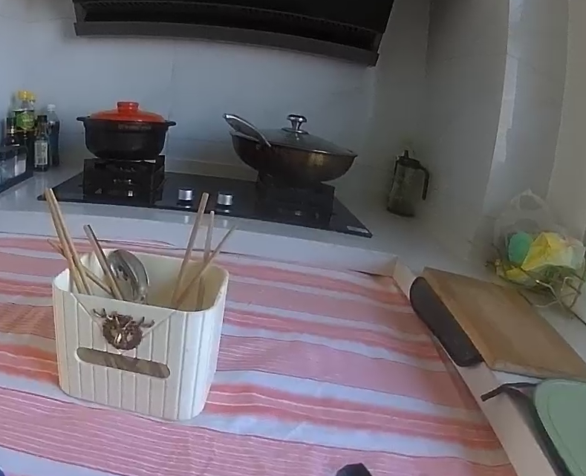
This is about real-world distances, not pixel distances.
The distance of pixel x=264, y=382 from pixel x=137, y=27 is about 1104 millimeters.
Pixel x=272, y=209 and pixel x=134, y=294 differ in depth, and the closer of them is pixel x=134, y=294.
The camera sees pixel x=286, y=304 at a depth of 726 millimeters.
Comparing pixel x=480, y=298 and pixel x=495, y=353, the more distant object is pixel x=480, y=298.
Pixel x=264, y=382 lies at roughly 508 millimeters from the camera.
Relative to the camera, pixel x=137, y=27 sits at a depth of 1176 millimeters.
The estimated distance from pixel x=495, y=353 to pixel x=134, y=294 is 461 millimeters.
